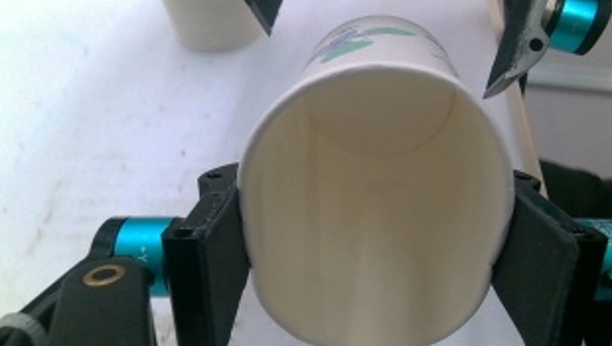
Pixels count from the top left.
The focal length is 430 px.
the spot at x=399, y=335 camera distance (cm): 9.5
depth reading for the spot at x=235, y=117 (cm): 28.0
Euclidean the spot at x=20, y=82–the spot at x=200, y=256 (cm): 32.1
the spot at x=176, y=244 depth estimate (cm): 7.6
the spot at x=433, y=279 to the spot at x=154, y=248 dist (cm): 6.2
